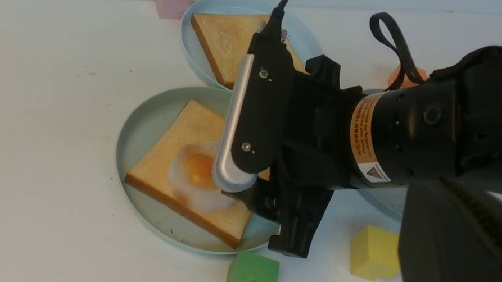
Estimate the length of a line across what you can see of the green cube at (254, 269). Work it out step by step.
Physical size: about 4.2 cm
Edges: (229, 269), (279, 269)
Size in pixels = 279 - 229 = 50 px
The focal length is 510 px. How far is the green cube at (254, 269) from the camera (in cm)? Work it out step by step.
Distance = focal length * physical size / size in pixels = 510 * 4.2 / 50 = 42.8 cm
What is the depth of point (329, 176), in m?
0.312
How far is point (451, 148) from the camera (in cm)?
24.3
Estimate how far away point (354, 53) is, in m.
0.706
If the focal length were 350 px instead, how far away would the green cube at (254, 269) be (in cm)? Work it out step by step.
Distance = focal length * physical size / size in pixels = 350 * 4.2 / 50 = 29.4 cm
